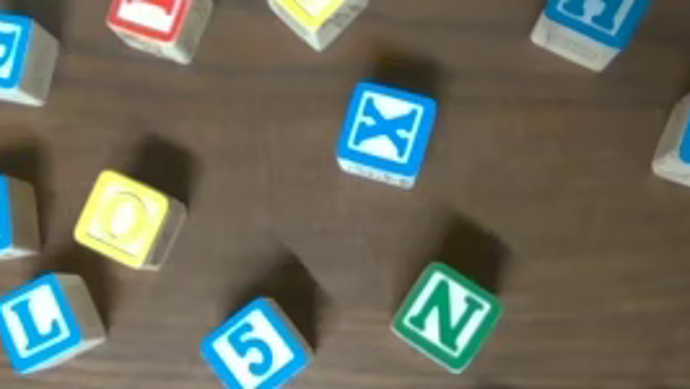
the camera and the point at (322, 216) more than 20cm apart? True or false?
true

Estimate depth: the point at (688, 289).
33.1cm

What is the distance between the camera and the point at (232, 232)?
34.1cm

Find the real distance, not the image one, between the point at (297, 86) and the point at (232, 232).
6.5cm

